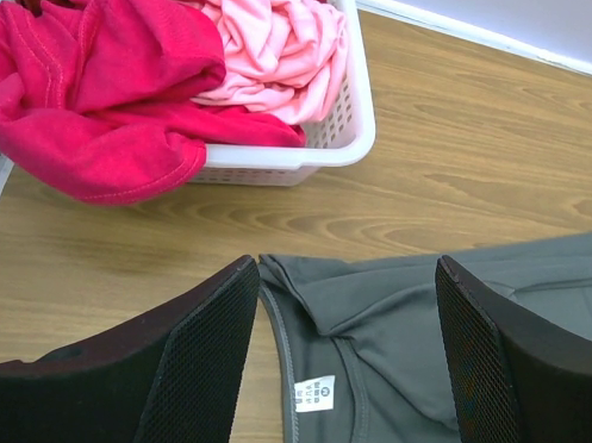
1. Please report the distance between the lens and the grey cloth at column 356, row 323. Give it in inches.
around 14.9 in
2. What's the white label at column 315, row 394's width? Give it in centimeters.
around 3.0 cm
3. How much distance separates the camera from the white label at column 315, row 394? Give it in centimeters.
around 35.3 cm
